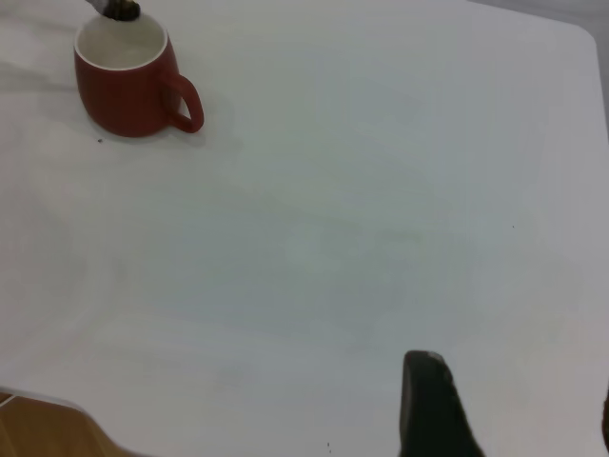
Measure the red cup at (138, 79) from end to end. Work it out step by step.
Real size ≈ 10.6 cm
Endpoints: (134, 21), (142, 135)
Size in the image = √((142 - 134)² + (135 - 21)²) = 114 px
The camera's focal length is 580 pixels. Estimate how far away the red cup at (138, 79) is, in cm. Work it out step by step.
Depth = focal length × real size / size in the image = 580 × 10.6 / 114 = 53.9 cm
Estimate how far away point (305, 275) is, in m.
0.522
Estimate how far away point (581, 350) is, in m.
0.508
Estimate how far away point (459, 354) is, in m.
0.497
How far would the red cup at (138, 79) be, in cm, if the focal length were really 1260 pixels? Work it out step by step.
Depth = focal length × real size / size in the image = 1260 × 10.6 / 114 = 117.2 cm
